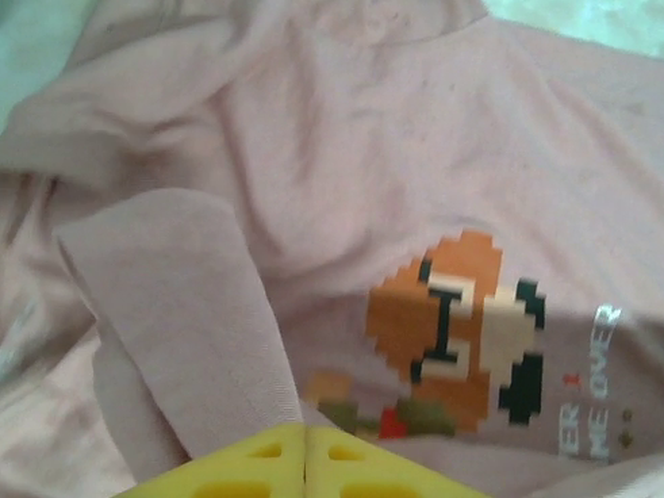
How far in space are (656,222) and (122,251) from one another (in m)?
0.340

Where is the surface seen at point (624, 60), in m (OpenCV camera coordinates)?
(0.201, -0.130, 0.377)

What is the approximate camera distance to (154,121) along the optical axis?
0.849 ft

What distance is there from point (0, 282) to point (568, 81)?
35.0 cm

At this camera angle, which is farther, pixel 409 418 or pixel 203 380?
pixel 409 418

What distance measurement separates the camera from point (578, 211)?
1.116ft

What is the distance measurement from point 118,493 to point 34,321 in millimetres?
84

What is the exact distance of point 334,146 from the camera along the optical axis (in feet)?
0.955

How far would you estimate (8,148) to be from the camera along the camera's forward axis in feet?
0.726

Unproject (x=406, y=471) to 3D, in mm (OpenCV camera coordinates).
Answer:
(10, 31, 74)

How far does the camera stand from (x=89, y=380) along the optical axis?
228 millimetres

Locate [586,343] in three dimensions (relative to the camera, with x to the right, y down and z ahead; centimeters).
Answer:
(15.2, 5.6, 32.5)

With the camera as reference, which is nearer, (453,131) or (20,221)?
(20,221)

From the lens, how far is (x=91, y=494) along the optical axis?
8.79 inches

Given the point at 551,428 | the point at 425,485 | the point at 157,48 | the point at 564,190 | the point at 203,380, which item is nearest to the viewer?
the point at 425,485

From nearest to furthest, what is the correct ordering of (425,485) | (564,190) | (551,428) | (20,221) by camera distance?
(425,485) < (20,221) < (551,428) < (564,190)

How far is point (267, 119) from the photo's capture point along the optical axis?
0.281m

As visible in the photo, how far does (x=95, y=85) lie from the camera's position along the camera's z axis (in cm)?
23.8

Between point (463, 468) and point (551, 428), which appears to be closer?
point (463, 468)

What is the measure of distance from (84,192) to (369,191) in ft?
0.476

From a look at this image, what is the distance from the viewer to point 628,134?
36.6cm

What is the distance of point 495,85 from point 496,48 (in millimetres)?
26

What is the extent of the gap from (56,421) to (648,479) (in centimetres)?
28.4
